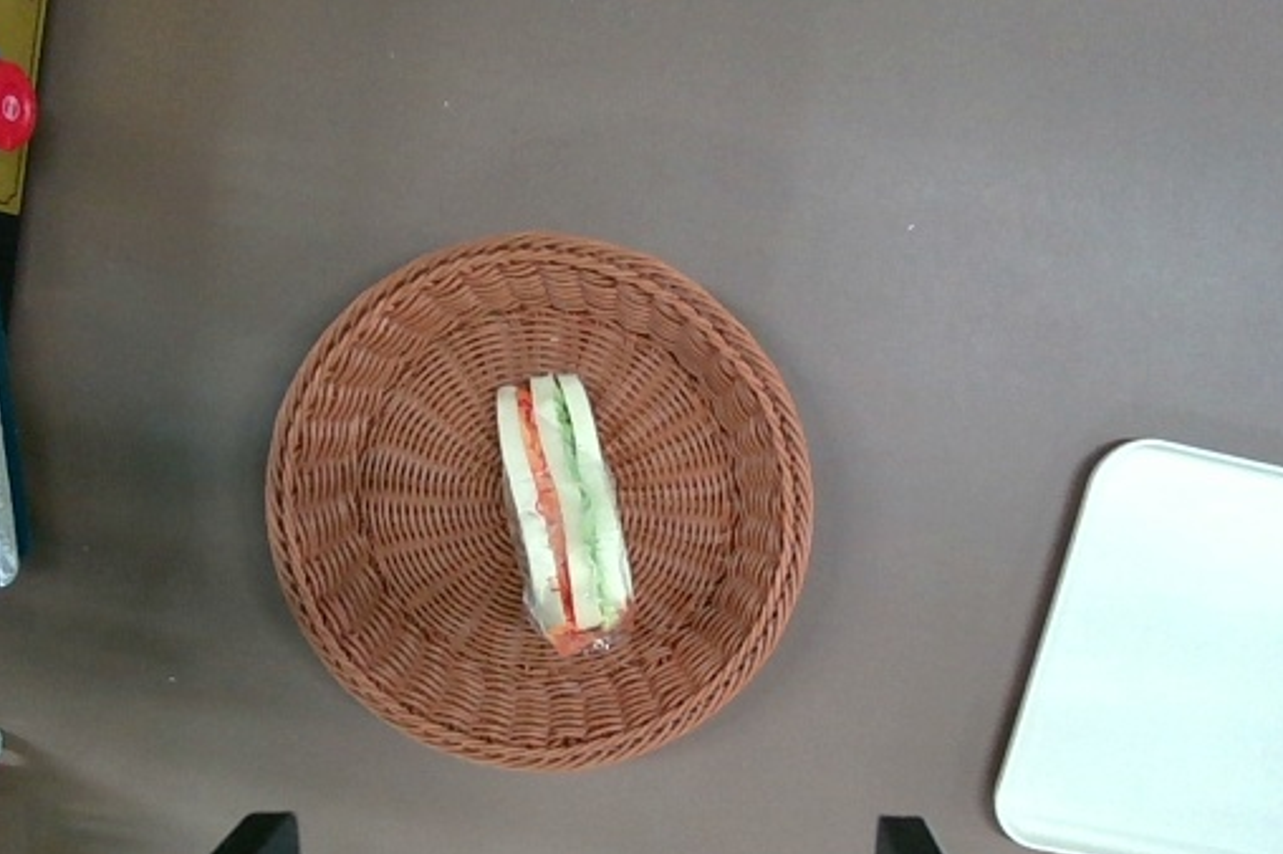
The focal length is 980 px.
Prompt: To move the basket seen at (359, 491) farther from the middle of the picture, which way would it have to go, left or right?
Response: left

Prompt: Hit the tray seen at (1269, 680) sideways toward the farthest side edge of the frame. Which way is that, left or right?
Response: left

